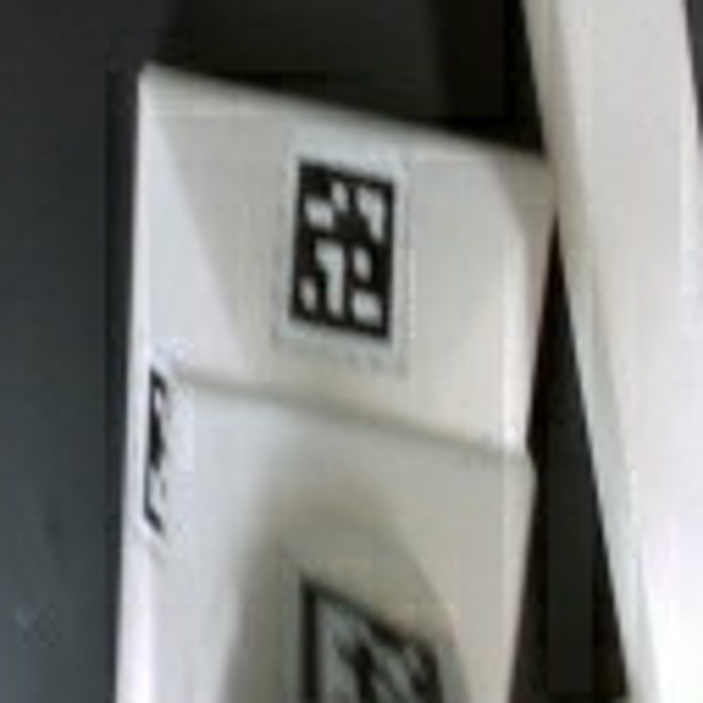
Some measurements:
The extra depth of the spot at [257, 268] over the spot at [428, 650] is 0.051 m.
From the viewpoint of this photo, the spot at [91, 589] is 0.204 m away.
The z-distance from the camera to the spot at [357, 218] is 0.175 m.
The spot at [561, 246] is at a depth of 0.185 m.
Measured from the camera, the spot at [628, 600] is 0.188 m away.
